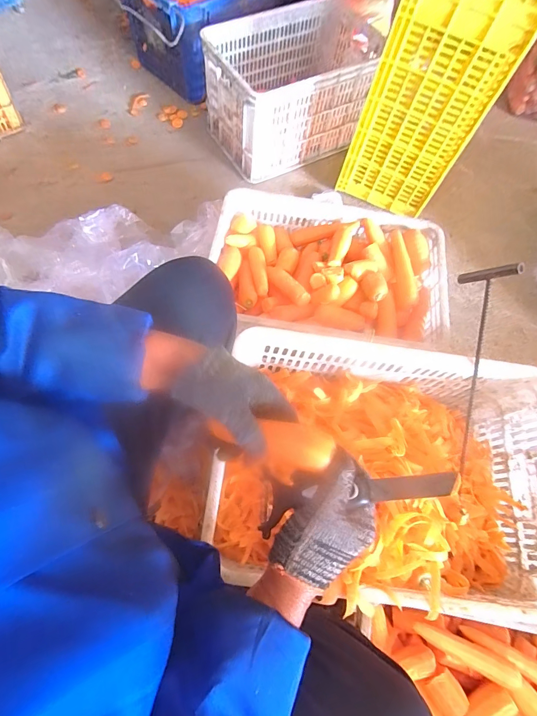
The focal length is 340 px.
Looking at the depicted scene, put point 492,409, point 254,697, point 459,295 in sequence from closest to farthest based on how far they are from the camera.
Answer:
point 254,697, point 492,409, point 459,295

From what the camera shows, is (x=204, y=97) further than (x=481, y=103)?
Yes

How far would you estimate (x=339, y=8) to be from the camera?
1.328 meters

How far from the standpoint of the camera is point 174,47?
1239 mm

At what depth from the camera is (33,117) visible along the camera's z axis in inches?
51.39

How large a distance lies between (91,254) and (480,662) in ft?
3.799

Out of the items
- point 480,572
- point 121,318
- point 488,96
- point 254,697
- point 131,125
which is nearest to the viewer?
point 254,697

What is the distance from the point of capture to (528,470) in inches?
26.72

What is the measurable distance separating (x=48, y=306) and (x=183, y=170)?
1.127m

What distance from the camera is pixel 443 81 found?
3.115ft

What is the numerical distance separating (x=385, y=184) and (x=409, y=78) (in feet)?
0.913

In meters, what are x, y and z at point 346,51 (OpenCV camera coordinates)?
(0.267, -1.072, 1.371)

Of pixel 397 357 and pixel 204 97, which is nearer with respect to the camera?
pixel 397 357

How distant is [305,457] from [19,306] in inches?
12.00

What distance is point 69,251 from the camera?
0.912 m

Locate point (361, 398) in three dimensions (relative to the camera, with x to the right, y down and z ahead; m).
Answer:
(0.195, 0.097, 0.740)

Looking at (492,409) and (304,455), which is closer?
(304,455)

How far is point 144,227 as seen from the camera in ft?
3.084

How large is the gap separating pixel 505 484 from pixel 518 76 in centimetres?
163.9

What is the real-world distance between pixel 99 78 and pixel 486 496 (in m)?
1.937

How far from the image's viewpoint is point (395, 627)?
55.5cm

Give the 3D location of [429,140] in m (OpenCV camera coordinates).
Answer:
(0.448, -0.595, 1.071)

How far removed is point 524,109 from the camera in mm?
1582
